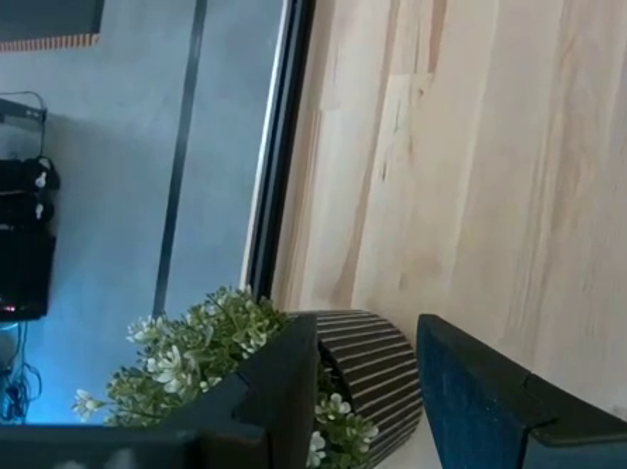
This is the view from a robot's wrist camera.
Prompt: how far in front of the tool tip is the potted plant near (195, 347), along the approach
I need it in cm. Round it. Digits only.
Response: 11

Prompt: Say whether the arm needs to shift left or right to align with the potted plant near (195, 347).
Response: left

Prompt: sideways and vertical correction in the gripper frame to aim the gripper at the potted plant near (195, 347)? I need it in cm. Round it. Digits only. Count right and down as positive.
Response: (-8, 7)

